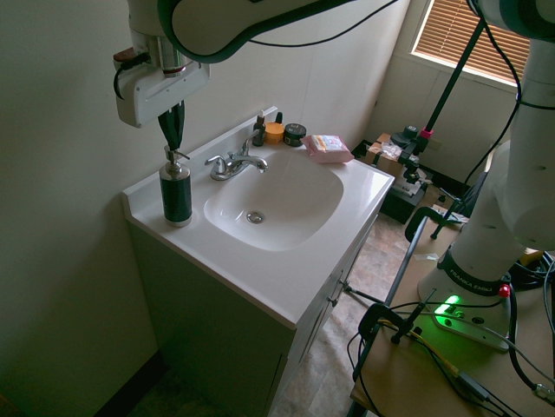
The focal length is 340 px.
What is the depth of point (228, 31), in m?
0.40
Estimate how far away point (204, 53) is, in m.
0.41
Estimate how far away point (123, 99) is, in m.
0.51
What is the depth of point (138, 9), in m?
0.47
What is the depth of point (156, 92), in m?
0.54
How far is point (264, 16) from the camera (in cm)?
39.2
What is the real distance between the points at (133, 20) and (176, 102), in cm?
14.8
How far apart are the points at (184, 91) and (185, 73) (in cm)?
3.0
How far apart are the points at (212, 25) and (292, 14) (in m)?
0.09
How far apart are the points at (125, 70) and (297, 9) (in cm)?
26.0
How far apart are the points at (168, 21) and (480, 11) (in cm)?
39.9
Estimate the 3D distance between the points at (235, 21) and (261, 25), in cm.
3.0
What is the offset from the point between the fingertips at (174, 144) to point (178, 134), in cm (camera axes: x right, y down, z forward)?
1.3, -1.6, -2.3
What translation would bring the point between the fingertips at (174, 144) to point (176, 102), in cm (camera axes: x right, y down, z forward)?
2.3, -6.1, -6.7
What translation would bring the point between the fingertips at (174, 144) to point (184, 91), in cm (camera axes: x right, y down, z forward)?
3.9, -7.9, -7.3
